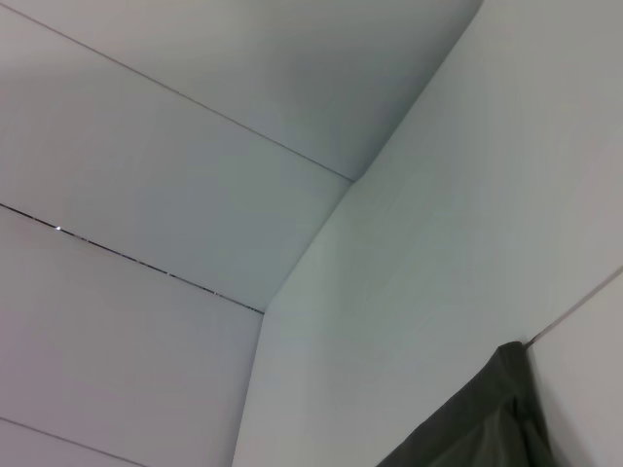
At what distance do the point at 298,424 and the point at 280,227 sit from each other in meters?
0.446

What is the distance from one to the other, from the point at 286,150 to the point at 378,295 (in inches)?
15.80

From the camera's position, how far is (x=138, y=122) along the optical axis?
3.337ft

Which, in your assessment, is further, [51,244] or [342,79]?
[51,244]

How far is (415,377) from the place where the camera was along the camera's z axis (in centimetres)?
56.5

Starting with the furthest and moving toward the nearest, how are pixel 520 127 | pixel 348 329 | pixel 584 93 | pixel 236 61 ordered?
pixel 236 61
pixel 348 329
pixel 520 127
pixel 584 93

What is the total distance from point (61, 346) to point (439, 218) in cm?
71.7

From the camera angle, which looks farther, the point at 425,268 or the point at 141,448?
the point at 141,448

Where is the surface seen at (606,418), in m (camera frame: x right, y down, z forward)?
(0.165, 0.104, 0.339)

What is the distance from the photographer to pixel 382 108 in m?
0.986

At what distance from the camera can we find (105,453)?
0.965 m

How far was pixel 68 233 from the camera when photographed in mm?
1165

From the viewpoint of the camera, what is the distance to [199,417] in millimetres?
1084

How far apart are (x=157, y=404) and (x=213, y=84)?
56.9cm

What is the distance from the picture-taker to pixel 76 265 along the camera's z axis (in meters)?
1.139

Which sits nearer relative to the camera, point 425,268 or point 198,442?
point 425,268

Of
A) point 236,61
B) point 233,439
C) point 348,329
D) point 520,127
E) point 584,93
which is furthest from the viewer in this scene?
point 233,439

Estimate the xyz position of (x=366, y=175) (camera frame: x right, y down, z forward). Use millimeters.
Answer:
(87, -107, 1043)

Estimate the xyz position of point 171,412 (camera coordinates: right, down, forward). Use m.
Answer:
(-0.261, 0.316, 1.064)

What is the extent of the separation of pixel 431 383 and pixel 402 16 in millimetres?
582

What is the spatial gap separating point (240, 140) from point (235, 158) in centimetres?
3.8

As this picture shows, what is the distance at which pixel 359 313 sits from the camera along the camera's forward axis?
777 millimetres

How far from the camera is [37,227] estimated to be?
1142 mm
